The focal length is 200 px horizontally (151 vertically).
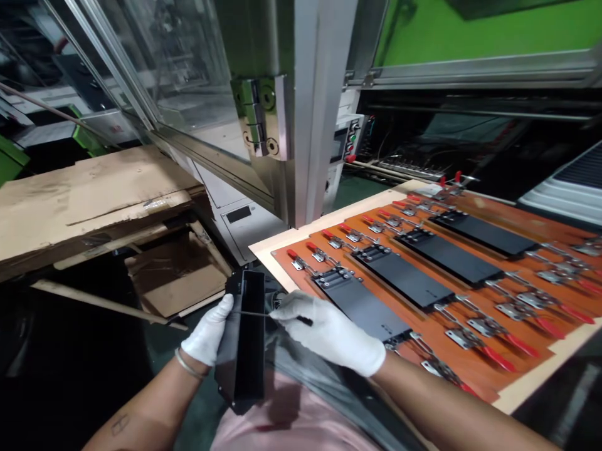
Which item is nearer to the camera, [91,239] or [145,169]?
[91,239]

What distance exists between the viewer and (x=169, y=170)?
449 millimetres

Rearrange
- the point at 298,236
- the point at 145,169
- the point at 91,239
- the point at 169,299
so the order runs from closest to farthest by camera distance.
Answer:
the point at 91,239, the point at 145,169, the point at 298,236, the point at 169,299

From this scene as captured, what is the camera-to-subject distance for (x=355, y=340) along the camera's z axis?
9.95 inches

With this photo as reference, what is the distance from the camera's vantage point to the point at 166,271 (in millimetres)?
943

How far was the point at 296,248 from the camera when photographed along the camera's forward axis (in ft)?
2.032

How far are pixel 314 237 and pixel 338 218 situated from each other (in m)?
0.150

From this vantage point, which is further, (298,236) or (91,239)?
(298,236)

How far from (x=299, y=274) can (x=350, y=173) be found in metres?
1.816

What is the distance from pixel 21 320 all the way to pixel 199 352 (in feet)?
4.743

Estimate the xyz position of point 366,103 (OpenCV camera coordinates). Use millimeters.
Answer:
(448, -1174, 1610)

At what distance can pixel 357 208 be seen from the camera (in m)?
0.811

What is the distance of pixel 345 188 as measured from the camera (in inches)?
81.48

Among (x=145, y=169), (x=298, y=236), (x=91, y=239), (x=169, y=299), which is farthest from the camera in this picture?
(x=169, y=299)

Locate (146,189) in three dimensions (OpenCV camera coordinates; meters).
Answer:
(-0.340, -0.108, 0.372)

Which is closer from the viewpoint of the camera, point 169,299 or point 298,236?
point 298,236

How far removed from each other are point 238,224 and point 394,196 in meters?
0.620

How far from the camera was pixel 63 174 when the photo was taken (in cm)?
46.5

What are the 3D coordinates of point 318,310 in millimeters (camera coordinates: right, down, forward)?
(19, 139, 257)

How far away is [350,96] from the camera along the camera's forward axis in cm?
72.6

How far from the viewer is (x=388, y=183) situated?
199.1 cm

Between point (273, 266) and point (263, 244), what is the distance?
10.8 cm

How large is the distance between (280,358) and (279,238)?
0.408 metres
